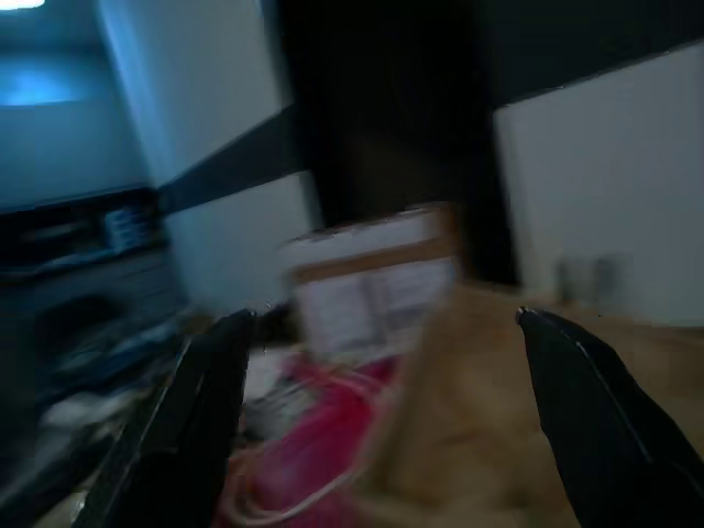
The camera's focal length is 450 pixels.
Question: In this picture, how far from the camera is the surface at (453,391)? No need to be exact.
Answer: 279 mm.

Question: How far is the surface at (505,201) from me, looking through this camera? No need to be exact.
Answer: 864 mm.

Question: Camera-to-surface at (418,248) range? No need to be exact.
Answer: 550 mm.

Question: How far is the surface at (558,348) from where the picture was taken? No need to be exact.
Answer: 89 mm.

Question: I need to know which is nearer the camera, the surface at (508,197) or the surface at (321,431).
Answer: The surface at (321,431).

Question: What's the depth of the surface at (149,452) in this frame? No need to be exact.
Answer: 63 mm.

